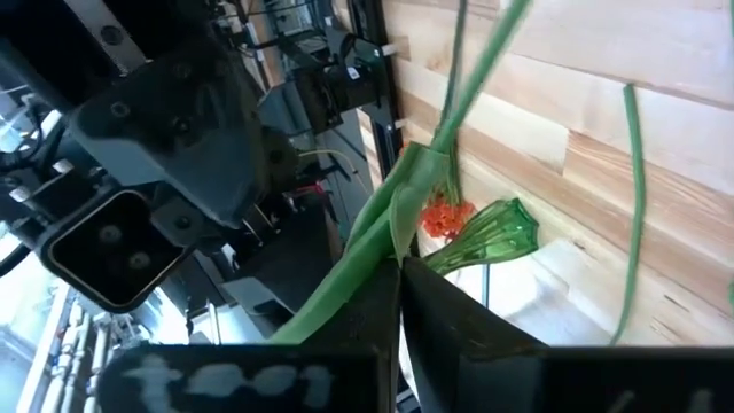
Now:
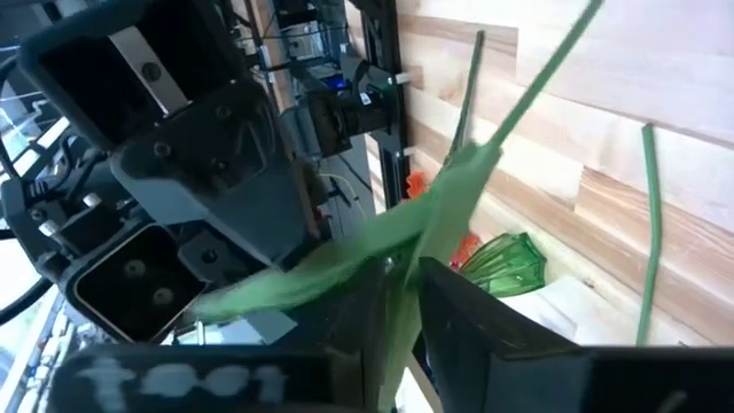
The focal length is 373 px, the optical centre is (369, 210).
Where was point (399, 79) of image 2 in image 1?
[386, 51]
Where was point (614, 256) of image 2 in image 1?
[601, 217]
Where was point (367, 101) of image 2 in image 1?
[355, 75]
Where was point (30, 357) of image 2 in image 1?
[51, 346]
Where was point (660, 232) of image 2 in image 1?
[643, 191]
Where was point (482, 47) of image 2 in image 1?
[465, 13]
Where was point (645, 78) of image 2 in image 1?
[624, 38]
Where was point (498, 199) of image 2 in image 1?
[489, 166]
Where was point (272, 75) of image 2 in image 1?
[260, 52]
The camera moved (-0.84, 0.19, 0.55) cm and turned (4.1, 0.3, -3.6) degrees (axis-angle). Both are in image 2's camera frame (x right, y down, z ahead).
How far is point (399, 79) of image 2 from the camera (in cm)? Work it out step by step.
Same point in image 1: (386, 51)
Lens distortion: small
Without the rotation = (386, 51) rotated by (-4.1, -0.3, 3.6) degrees = (392, 83)
Parallax in x = 392 - 399 = -7 px, too small to triangulate
Depth ≈ 48.7 cm
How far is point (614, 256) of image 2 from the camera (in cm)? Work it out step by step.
Same point in image 1: (601, 217)
Lens distortion: small
Without the rotation = (601, 217) rotated by (-4.1, -0.3, 3.6) degrees = (598, 258)
Parallax in x = 598 - 614 = -16 px
Pixels from centre = 598 - 369 = 229 px
Depth = (focal length · move right - pixels from centre · move ahead) / parallax = (373 · (-0.84) - 229 · 0.55) / (-16) = (-313.32 - 125.95) / (-16) = -439.27 / (-16) = 27.5 cm
